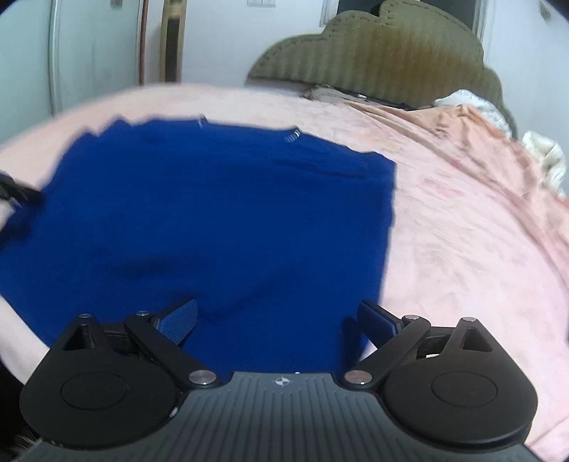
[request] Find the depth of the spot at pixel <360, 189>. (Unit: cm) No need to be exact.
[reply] It's 28 centimetres away.
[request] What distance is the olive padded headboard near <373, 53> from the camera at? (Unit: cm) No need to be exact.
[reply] Its depth is about 122 centimetres.
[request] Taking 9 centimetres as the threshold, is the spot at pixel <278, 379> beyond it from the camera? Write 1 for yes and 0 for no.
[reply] 0
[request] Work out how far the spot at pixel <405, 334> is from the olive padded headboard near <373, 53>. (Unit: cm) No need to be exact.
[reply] About 168 centimetres apart.
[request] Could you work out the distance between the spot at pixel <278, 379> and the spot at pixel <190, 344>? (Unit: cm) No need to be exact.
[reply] Roughly 9 centimetres in a straight line.
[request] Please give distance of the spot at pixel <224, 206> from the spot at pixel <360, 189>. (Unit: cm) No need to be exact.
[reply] It comes to 15 centimetres.
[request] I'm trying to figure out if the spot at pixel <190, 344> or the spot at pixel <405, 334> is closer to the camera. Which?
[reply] The spot at pixel <405, 334> is closest.
